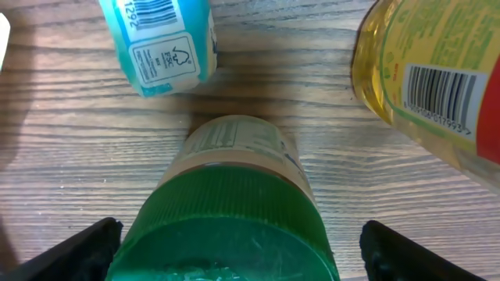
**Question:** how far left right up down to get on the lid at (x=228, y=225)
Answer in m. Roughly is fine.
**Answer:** 0.00 m left, 0.03 m up.

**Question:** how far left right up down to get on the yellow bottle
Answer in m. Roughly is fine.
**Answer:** 0.05 m right, 0.06 m up.

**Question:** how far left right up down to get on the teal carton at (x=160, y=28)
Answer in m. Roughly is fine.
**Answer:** 0.03 m left, 0.07 m up.

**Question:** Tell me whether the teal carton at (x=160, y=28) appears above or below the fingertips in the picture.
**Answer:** Above.

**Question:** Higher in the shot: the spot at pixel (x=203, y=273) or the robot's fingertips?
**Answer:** The robot's fingertips.

